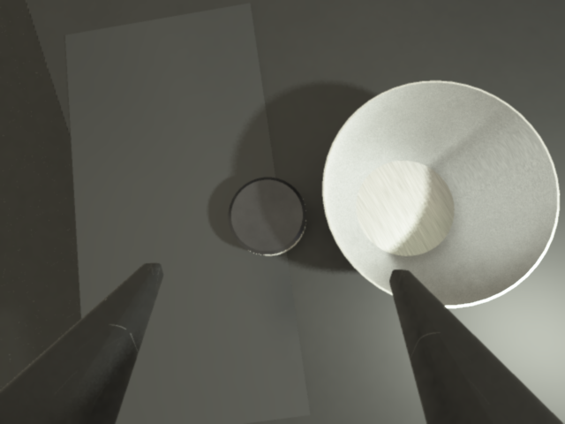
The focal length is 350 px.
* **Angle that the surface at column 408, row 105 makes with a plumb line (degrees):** 18
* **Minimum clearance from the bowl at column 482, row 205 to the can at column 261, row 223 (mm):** 34
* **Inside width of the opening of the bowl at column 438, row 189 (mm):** 195
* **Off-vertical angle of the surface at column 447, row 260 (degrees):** 30
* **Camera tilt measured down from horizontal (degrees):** 81
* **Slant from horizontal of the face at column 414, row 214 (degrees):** 0
